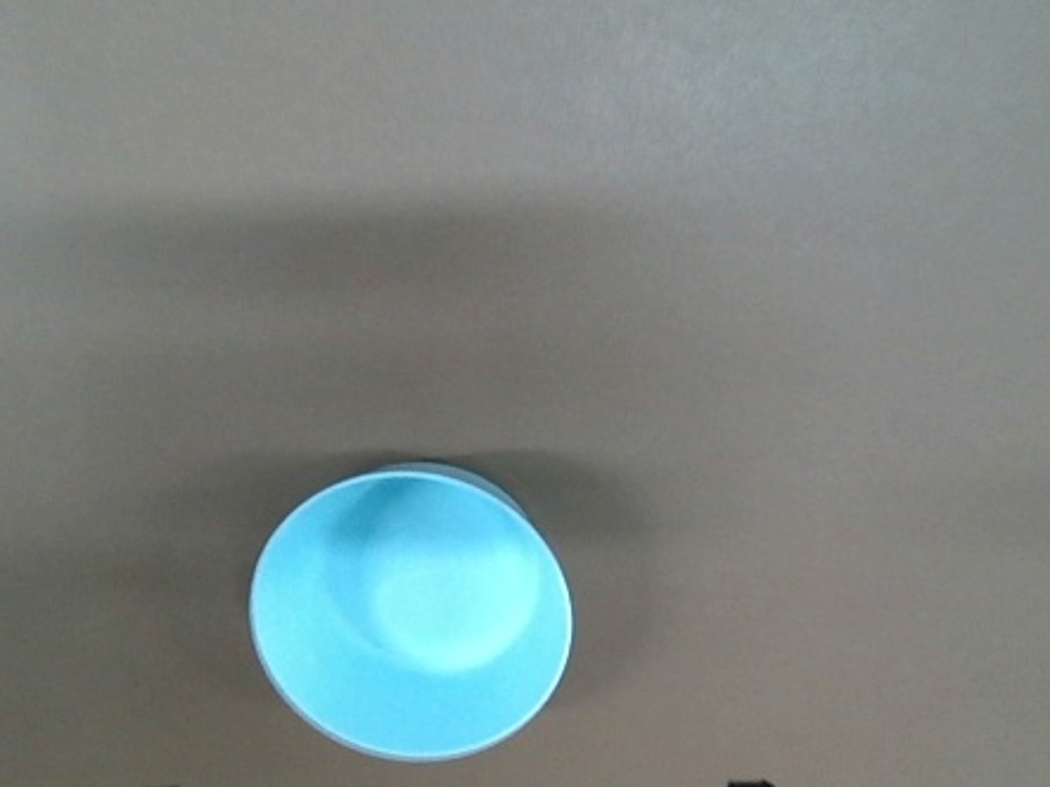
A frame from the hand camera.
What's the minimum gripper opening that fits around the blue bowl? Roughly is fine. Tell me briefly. Somewhere near 117 mm.
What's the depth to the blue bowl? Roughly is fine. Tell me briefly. It's 385 mm away.
